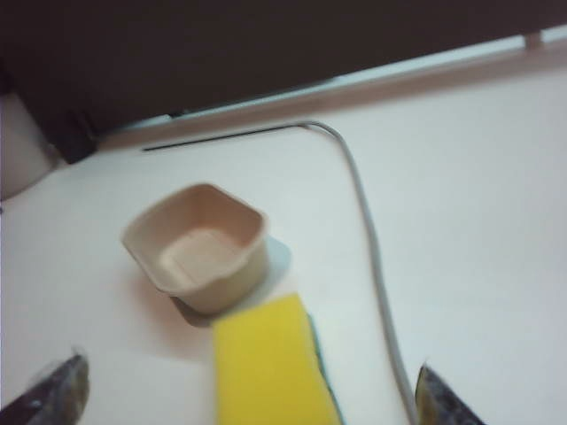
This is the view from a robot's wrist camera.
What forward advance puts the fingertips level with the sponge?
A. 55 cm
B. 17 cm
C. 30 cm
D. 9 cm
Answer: D
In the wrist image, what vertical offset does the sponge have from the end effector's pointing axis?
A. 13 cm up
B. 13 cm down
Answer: B
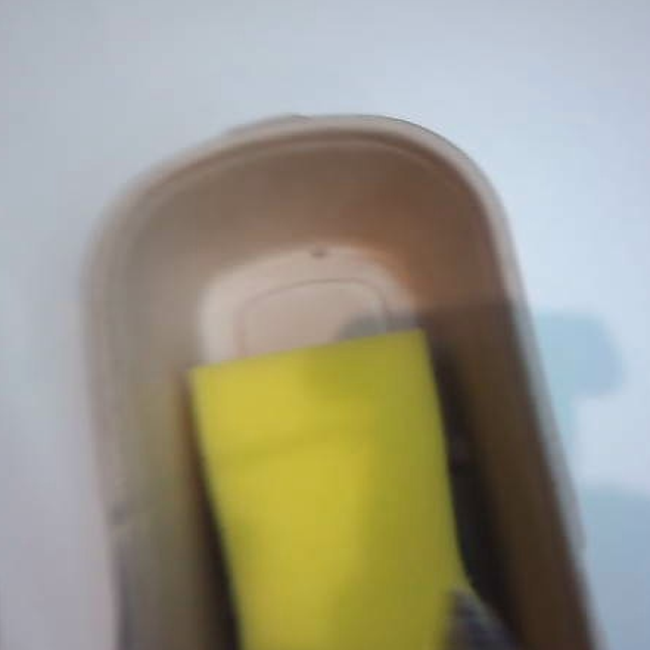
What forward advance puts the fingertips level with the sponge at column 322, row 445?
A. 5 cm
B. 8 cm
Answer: B
